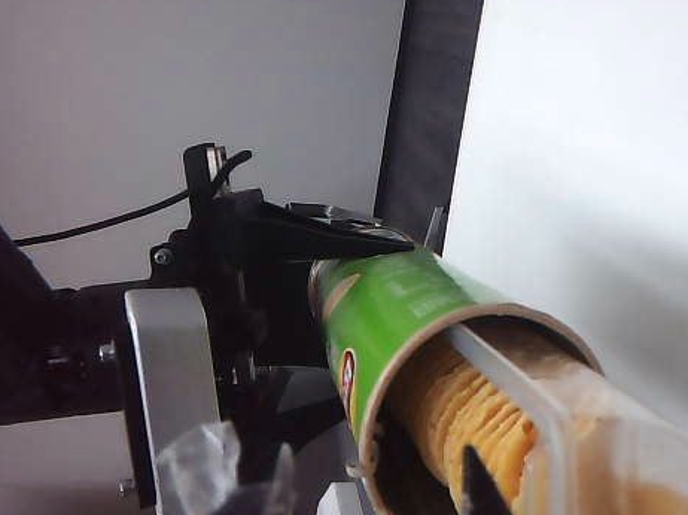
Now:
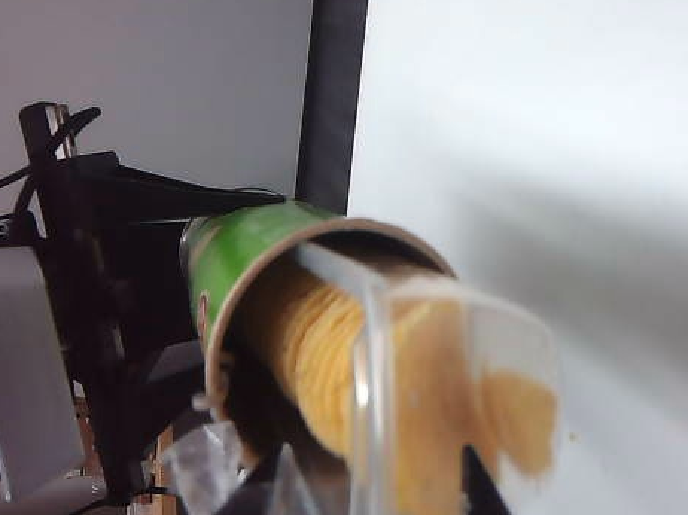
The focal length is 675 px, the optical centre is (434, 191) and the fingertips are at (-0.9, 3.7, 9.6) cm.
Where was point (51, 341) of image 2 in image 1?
[209, 380]
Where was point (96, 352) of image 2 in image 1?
[233, 377]
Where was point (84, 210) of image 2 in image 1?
[236, 248]
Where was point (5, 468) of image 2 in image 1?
[160, 493]
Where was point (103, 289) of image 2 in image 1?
[243, 321]
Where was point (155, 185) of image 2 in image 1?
[298, 226]
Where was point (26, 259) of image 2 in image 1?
[192, 303]
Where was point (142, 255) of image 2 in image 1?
[277, 286]
